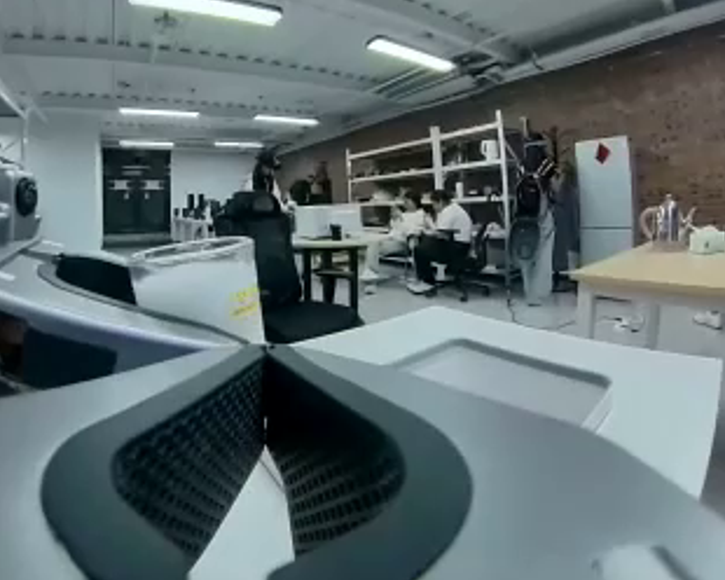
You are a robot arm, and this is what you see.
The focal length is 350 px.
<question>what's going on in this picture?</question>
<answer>it's a wrist view of a workshop-like room with a gripper up close, a white table in front, and people sitting near metal shelves by a brick wall.</answer>
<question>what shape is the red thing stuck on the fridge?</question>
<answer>it looks like a diamond.</answer>
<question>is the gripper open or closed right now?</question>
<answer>its finger tips look like they're touching, so it's closed.</answer>
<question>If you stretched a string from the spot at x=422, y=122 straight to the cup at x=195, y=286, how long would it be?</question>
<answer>Somewhere around 16.3 ft.</answer>
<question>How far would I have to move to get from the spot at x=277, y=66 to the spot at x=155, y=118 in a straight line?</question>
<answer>roughly 5.7 ft</answer>
